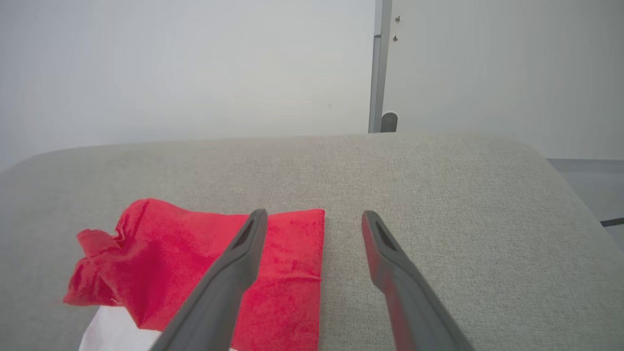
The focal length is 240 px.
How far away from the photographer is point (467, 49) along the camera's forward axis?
0.565 m

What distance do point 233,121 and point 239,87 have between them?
0.348 feet

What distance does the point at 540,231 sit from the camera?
9.95 inches

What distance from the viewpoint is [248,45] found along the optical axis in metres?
0.535

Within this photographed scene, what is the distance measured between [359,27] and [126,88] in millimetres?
618

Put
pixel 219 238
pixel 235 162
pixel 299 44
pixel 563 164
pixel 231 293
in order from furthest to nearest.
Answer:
1. pixel 563 164
2. pixel 299 44
3. pixel 235 162
4. pixel 219 238
5. pixel 231 293

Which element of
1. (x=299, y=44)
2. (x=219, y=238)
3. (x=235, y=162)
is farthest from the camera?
(x=299, y=44)

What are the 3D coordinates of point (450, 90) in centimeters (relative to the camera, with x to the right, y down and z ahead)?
(37.0, -22.4, 63.5)

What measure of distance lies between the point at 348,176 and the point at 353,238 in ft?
0.317

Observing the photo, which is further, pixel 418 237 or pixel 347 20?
pixel 347 20

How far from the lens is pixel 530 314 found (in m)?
0.196

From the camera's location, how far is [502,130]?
0.688 m

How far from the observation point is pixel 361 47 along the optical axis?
514mm

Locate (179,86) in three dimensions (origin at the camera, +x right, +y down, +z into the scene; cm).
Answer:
(-34.3, -23.0, 61.9)

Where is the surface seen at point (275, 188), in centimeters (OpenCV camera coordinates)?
(-4.8, 1.9, 32.3)

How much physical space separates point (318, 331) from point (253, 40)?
555 millimetres

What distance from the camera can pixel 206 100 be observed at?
0.639 meters

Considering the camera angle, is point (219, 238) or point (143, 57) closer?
point (219, 238)

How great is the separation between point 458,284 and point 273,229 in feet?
0.582

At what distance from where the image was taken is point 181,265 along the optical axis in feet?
0.724

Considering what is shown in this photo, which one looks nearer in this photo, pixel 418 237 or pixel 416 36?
pixel 418 237

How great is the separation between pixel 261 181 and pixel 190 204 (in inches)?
3.83

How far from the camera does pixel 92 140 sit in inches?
30.42
